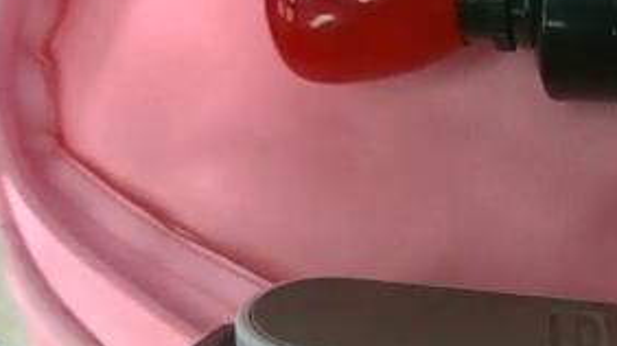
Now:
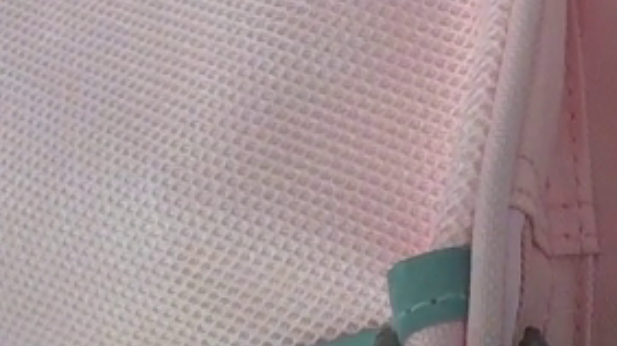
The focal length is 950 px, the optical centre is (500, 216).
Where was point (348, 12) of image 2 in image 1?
out of view
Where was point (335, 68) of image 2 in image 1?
out of view
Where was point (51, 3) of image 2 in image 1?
out of view
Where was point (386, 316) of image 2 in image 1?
out of view
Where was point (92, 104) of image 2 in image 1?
out of view
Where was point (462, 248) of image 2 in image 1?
out of view
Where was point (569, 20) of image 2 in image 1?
out of view
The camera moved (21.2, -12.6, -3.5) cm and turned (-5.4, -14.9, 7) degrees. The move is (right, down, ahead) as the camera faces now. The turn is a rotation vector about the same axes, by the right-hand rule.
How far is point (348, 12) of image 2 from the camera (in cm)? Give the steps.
In image 1: out of view, so can't triangulate
Depth: about 14.3 cm
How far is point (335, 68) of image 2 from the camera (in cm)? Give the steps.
In image 1: out of view, so can't triangulate
Depth: about 14.3 cm
